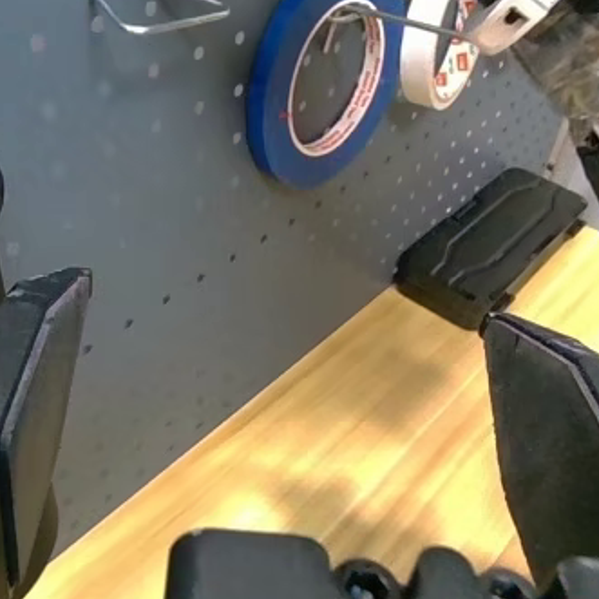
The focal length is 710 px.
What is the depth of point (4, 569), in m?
0.090
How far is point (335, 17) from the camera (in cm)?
33.4
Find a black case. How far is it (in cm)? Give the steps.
Pixel: (469, 266)
Endpoints: (459, 212), (525, 278)
Size in pixels = √((525 - 459)² + (278 - 212)²) = 93 px
Actual size ≈ 7.2 cm
Depth = focal length · actual size / size in pixels = 710 · 7.2 / 93 = 55.0 cm
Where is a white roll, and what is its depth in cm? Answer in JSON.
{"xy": [433, 85], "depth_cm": 41.2}
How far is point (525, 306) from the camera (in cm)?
53.5
